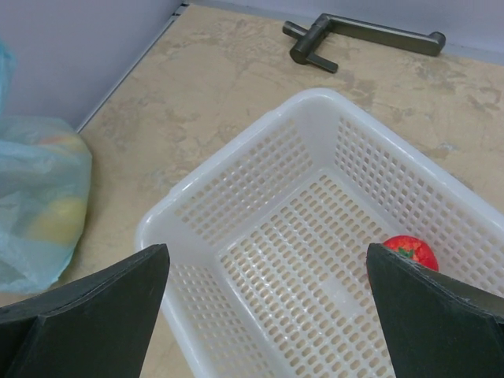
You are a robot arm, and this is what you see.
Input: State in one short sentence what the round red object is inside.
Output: The round red object is inside the white plastic basket.
Input: lateral delta fingertips to the white basket at (190,198)
I need it in inches. Roughly is fine.
Output: left 3 in
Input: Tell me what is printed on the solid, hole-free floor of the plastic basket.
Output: The basket's floor isn't solid; it is perforated with many small holes.
Input: Along the approach direction, how far is the white basket at (190,198) past the fingertips? I need it in inches. Roughly is fine.
Output: 6 in
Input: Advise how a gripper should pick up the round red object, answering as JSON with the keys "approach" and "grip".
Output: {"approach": "from above, clear of the container's walls", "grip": "close gently around its sides to avoid squashing it"}
